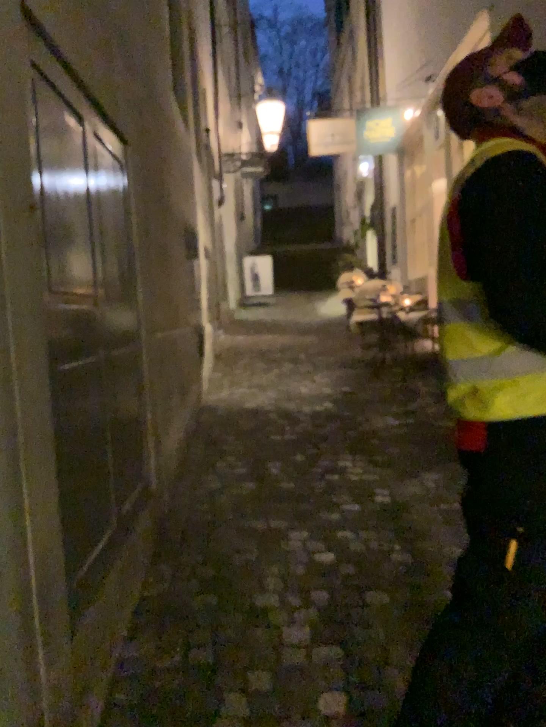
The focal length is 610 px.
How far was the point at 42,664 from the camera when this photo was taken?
134 cm

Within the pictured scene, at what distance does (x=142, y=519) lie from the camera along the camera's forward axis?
263cm

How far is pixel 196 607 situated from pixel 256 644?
11.6 inches

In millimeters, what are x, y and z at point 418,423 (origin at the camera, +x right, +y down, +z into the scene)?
(1051, 487, 4398)

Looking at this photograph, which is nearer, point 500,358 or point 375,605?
point 500,358

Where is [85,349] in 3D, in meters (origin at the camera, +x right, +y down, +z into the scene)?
(-0.58, -0.02, 1.90)

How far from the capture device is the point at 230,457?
12.4ft

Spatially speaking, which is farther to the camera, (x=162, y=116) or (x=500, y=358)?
(x=162, y=116)

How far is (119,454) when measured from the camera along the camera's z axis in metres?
2.25

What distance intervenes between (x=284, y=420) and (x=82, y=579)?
2.76 metres

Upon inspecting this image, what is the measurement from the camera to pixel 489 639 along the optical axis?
132cm

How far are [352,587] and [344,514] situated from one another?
0.68m

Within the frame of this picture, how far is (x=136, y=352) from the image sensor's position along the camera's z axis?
105 inches

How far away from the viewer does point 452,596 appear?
1305 millimetres

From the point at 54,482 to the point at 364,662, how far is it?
44.3 inches

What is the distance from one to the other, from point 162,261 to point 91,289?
1.55m

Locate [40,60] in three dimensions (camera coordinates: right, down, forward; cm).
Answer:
(-61, -78, 160)

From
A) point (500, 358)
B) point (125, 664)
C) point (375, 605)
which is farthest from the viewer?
point (375, 605)

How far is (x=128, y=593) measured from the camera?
6.40ft

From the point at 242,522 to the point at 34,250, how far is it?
186cm

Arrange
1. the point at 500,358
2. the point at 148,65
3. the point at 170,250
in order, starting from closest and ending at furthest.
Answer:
the point at 500,358, the point at 148,65, the point at 170,250

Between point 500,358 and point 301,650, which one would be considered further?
point 301,650

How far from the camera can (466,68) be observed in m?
1.38
